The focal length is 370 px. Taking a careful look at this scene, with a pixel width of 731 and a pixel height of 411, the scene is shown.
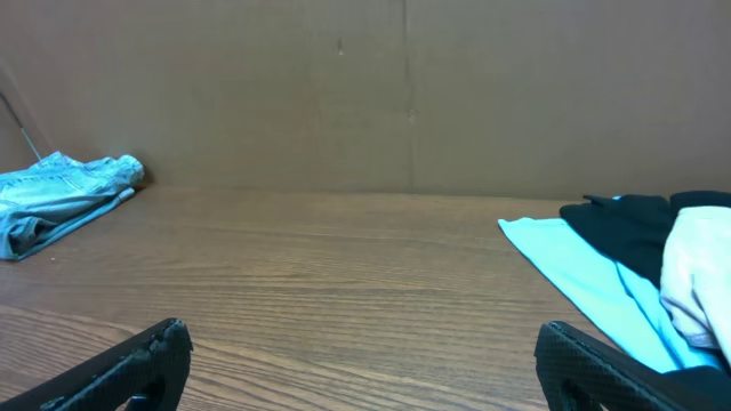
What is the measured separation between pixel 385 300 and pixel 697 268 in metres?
0.309

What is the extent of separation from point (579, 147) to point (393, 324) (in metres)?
0.399

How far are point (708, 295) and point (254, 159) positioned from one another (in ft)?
2.147

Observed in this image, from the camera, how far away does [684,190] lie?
21.08 inches

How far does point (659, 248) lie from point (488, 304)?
20.5 centimetres

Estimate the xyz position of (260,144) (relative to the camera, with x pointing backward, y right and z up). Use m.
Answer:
(-0.680, -0.185, 0.109)

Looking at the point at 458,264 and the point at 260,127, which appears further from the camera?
the point at 260,127

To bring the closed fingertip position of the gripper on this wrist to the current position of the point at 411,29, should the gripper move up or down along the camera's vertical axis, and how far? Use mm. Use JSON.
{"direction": "up", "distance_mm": 285}

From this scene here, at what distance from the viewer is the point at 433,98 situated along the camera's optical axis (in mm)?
567

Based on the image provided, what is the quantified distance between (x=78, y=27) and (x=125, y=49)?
0.094m

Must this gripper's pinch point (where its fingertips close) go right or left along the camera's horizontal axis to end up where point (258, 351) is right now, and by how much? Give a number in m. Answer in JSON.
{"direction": "left", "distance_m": 0.096}

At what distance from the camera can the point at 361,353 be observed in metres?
0.332

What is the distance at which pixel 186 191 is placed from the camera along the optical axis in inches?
29.36

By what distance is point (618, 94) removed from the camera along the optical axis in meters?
0.502

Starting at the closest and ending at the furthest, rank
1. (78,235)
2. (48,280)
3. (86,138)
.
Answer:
(48,280) < (78,235) < (86,138)

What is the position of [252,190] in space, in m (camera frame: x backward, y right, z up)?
(-0.724, -0.213, 0.027)

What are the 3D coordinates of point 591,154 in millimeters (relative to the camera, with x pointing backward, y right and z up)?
(-547, 340, 73)

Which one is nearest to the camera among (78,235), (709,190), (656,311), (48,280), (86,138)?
(656,311)

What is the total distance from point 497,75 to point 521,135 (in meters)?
0.097

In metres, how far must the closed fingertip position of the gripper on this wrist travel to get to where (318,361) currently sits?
0.259

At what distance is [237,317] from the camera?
38.8cm

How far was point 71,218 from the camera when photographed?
2.068 feet

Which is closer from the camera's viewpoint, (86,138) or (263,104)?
(263,104)

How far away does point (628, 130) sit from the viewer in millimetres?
519

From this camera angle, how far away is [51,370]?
0.342 metres

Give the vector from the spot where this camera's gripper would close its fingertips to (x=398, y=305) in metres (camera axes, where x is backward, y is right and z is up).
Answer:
(-0.293, 0.038, -0.071)
